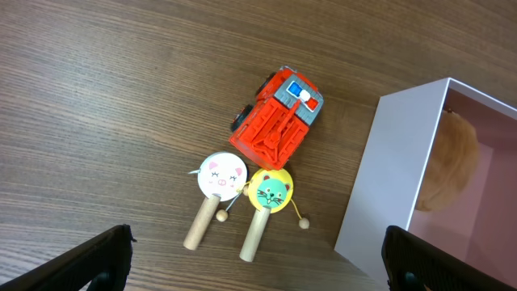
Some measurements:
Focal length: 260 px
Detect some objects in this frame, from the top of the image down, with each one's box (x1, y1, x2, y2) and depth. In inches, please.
red toy truck: [229, 66, 323, 170]; 8.5 in
white box: [335, 78, 517, 288]; 13.1 in
brown round object: [415, 111, 479, 212]; 9.2 in
wooden rattle drum: [183, 152, 247, 250]; 10.2 in
wooden rattle drum: [240, 169, 293, 262]; 10.6 in
brown round object: [216, 209, 229, 222]; 10.5 in
brown round object: [299, 217, 309, 230]; 11.2 in

